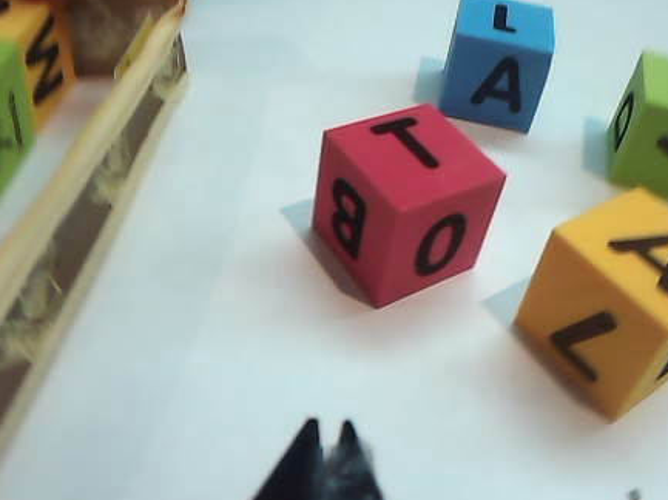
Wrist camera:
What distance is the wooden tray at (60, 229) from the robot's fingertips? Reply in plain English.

approx 161 millimeters

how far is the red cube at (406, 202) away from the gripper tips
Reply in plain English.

Close to 147 millimeters.

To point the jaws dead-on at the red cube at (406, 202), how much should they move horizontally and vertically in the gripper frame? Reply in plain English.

Aligning the claw with the red cube at (406, 202) in the end effector's frame takes 12 millimeters to the right and 47 millimeters down.

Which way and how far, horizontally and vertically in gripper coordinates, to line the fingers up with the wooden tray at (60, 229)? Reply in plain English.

Go 98 millimeters to the left and 46 millimeters down.

